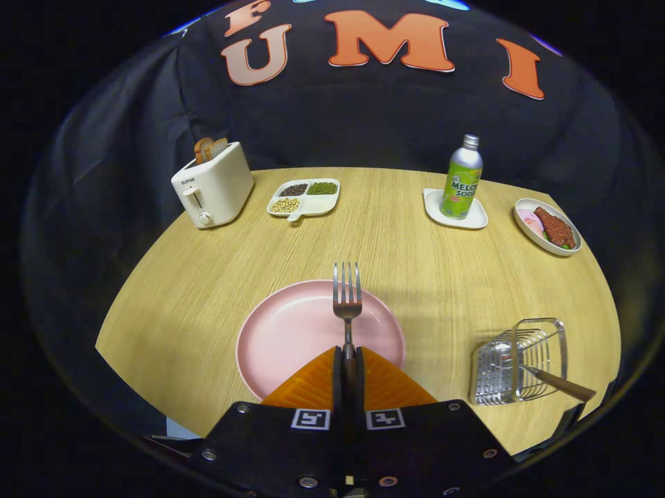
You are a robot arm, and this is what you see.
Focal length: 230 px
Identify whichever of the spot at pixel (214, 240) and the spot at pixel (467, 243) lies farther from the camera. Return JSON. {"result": "spot at pixel (214, 240)"}
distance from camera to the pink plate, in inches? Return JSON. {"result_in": 10.5}
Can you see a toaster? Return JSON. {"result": true}
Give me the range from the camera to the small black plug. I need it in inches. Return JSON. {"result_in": null}
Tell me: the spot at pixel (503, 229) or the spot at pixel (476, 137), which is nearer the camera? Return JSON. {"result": "spot at pixel (476, 137)"}
